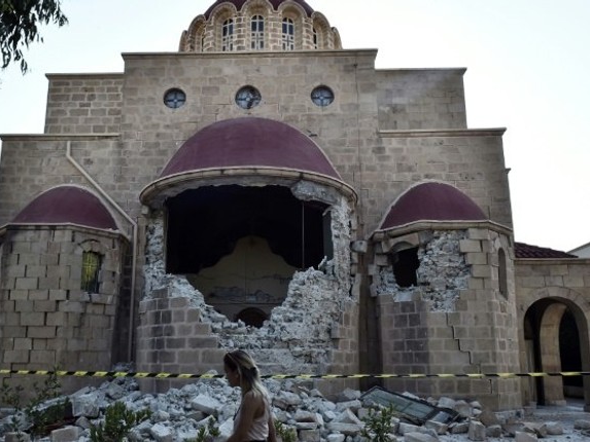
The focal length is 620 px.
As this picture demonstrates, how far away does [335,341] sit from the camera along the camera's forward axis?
1235 centimetres

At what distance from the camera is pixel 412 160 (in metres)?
16.0

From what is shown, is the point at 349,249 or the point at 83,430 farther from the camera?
the point at 349,249

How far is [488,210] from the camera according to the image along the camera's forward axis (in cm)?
1589

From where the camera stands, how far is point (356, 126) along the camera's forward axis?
16084 mm

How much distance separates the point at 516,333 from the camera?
13.3 m

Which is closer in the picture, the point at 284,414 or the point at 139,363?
the point at 284,414

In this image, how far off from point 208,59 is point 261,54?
55.5 inches

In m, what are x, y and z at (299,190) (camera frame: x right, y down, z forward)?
(0.08, -0.62, 12.65)

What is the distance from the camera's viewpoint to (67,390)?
12259 mm

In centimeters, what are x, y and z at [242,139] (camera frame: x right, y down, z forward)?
(-112, -175, 1314)

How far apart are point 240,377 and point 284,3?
21836 mm

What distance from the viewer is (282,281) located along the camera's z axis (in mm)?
17028

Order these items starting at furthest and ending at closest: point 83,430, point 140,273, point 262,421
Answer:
point 140,273
point 83,430
point 262,421

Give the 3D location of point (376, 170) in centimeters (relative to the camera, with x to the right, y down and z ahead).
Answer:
(205, -129, 1584)

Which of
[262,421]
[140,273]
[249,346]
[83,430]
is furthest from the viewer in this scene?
[140,273]

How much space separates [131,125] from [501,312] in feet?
33.0

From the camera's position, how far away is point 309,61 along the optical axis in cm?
1656

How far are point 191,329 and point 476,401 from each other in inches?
222

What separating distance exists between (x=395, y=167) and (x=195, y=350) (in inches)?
290

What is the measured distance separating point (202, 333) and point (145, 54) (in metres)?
8.51

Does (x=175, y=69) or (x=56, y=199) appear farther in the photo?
(x=175, y=69)

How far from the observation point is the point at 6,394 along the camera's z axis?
26.0ft
